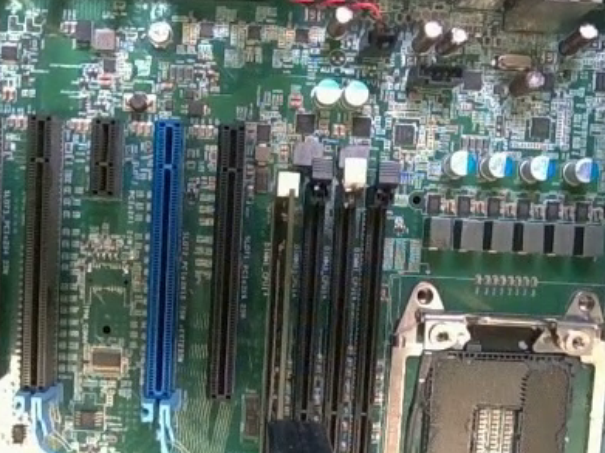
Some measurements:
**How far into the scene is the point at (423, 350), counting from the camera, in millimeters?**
~207 mm

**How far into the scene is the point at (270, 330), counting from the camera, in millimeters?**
~202 mm

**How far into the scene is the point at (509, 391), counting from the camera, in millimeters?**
~211 mm

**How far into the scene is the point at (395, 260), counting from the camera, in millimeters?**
~208 mm

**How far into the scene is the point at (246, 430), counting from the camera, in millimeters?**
~202 mm

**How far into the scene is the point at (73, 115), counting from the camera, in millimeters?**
~197 mm

